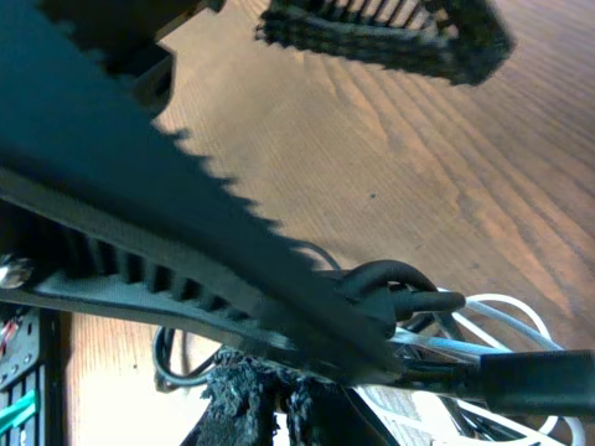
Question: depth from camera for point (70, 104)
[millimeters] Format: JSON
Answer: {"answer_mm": 39}

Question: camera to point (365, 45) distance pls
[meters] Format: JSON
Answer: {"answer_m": 0.130}

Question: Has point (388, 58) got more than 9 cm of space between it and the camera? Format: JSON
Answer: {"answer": true}

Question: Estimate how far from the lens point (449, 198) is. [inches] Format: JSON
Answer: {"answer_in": 11.5}

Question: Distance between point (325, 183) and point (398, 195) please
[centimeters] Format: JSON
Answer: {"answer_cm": 6.6}

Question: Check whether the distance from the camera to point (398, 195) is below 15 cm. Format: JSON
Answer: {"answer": false}

